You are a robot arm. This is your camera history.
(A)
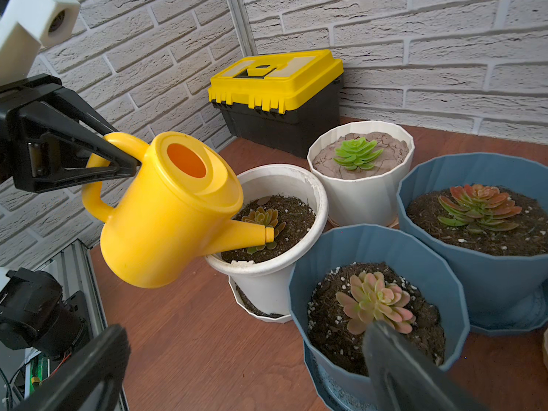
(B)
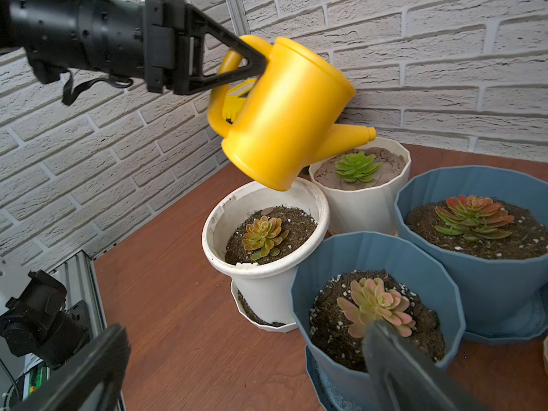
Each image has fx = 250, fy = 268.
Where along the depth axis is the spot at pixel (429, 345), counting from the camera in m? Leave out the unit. 0.234
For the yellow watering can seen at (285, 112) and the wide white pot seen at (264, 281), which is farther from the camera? wide white pot
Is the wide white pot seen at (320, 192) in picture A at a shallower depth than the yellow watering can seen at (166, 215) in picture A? No
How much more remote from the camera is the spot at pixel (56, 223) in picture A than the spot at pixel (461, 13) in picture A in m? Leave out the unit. 0.153
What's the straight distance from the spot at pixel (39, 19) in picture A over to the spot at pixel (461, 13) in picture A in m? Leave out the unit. 0.592
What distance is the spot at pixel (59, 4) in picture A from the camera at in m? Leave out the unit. 0.142
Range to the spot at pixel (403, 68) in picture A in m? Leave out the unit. 0.546
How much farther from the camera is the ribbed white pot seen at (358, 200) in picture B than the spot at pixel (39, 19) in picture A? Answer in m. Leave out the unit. 0.207
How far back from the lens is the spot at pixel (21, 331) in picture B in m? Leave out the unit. 0.333
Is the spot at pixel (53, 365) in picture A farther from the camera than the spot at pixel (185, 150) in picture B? No
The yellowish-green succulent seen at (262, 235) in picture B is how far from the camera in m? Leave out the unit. 0.339
